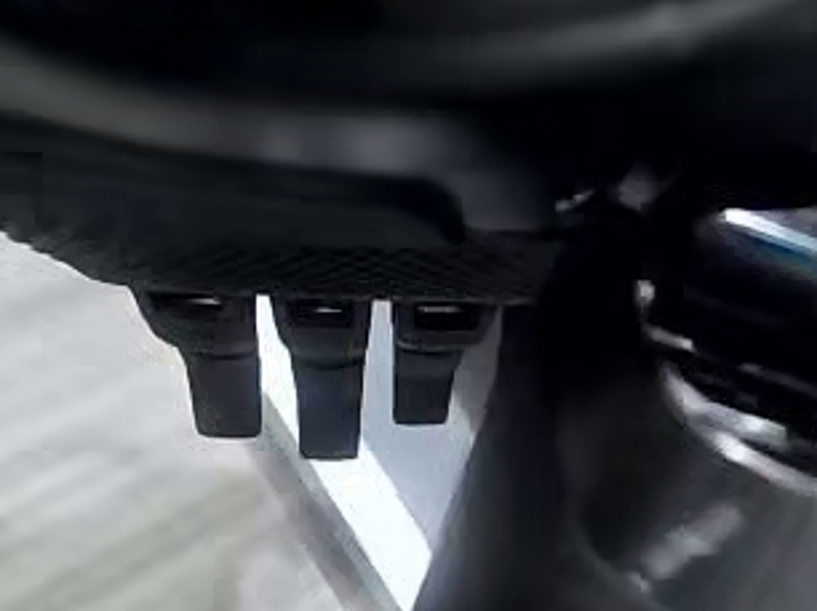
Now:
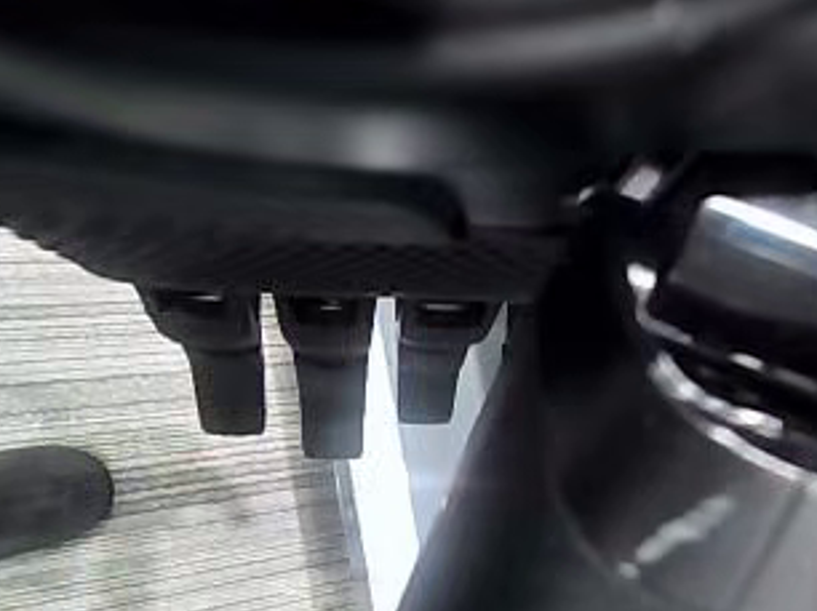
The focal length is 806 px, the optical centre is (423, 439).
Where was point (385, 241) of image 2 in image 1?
on the gripper
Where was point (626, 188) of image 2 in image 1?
on the gripper
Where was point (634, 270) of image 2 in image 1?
on the gripper
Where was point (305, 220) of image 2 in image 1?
on the gripper
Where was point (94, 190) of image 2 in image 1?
on the gripper
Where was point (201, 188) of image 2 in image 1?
on the gripper
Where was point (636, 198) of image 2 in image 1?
on the gripper
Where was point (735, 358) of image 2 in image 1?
on the gripper
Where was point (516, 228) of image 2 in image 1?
on the gripper
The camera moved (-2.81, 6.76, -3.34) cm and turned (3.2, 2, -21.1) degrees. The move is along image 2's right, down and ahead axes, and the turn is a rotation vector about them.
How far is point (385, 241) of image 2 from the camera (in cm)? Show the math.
In image 1: it moves with the camera, so can't triangulate
Depth ≈ 7.0 cm
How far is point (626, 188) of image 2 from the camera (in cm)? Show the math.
In image 1: it moves with the camera, so can't triangulate
Depth ≈ 6.2 cm
